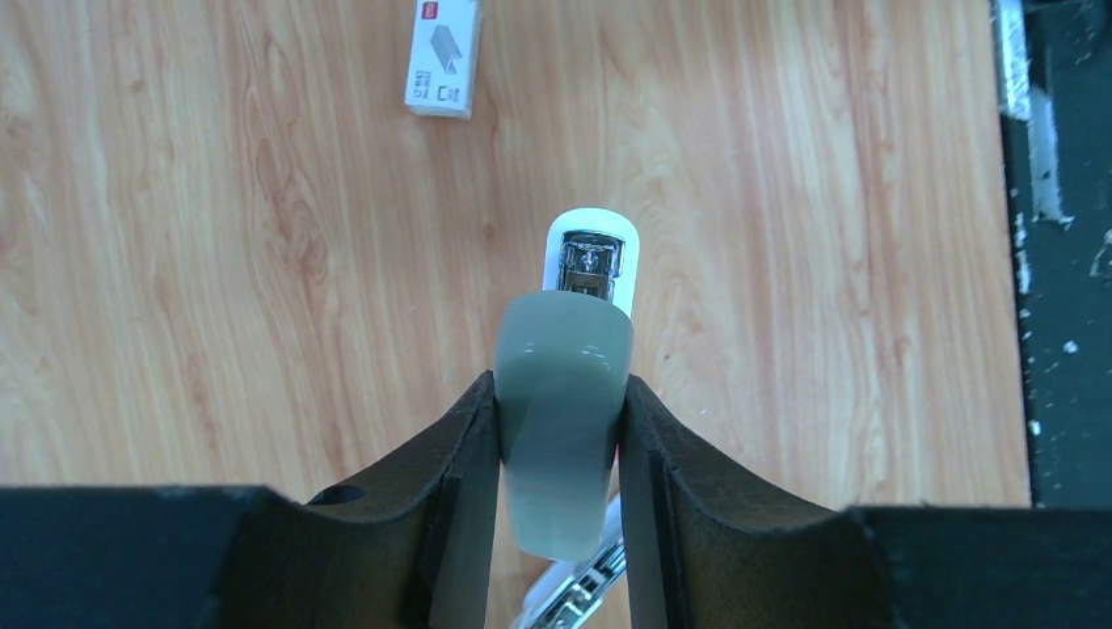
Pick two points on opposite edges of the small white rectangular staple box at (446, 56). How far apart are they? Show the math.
True size ≈ 3.2 cm
Edge pixels: (410, 53), (474, 60)
Size in the image = sqrt((474 - 410)^2 + (60 - 53)^2) = 64 px
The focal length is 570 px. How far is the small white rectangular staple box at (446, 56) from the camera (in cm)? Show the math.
Distance from the camera = focal length * true size / size in the image = 570 * 3.2 / 64 = 28.5 cm
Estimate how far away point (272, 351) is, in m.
0.316
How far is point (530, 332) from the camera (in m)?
0.112
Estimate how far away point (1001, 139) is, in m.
0.277
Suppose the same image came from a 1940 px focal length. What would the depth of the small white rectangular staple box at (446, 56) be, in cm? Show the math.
Distance from the camera = focal length * true size / size in the image = 1940 * 3.2 / 64 = 97.0 cm
